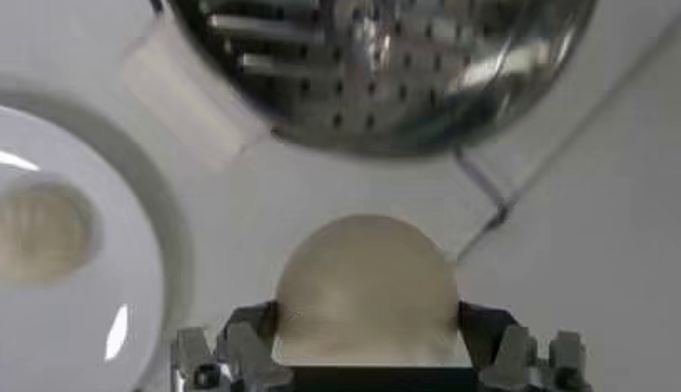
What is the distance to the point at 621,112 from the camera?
2.146 feet

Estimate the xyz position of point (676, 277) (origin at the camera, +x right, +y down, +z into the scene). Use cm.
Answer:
(43.5, 10.5, 70.1)

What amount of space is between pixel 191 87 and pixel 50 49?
189 millimetres

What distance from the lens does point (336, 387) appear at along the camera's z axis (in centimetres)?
15.6

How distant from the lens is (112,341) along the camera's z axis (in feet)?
1.644

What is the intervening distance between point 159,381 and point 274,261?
16.1 centimetres

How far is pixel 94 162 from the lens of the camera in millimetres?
467

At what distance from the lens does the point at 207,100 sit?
35.1cm

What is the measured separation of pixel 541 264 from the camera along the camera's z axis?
627 mm

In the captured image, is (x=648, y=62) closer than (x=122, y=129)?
No

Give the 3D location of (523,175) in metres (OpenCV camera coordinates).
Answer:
(0.210, -0.023, 0.624)

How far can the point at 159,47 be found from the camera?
0.339 m

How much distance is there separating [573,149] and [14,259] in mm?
591

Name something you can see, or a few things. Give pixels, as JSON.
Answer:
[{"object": "bun", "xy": [364, 292]}]

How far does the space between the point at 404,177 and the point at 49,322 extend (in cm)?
36.4

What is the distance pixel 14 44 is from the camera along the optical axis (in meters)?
0.445

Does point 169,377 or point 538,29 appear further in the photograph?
point 169,377
